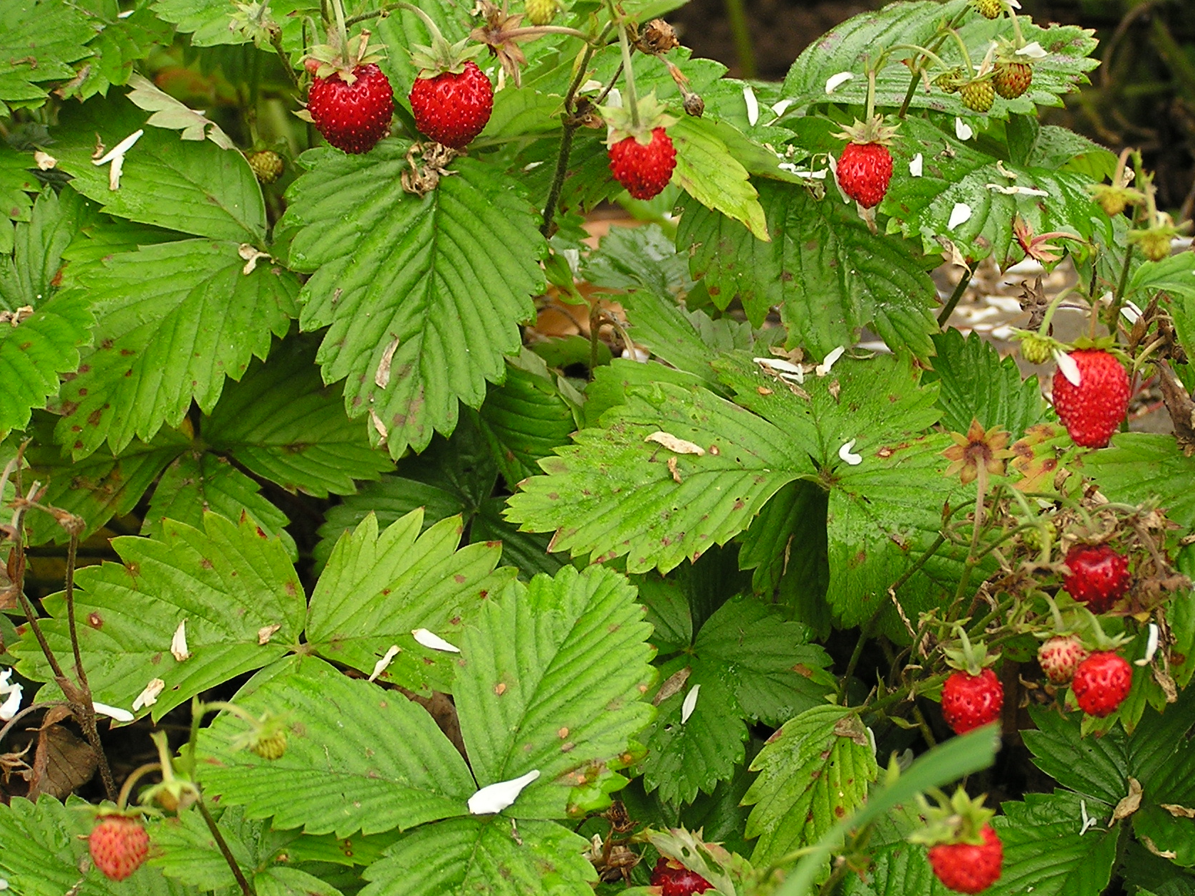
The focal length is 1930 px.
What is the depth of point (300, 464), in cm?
29.7
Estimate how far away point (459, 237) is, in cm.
27.8
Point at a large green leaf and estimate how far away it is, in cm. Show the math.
Location: (411, 284)
Endpoints: (379, 144), (449, 430)
Size in pixels = √((449 − 379)² + (430 − 144)²) = 294 px
Actual size ≈ 4.2 cm
Depth = focal length × actual size / size in pixels = 1930 × 4.2 / 294 = 27.6 cm
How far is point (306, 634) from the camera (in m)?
0.272
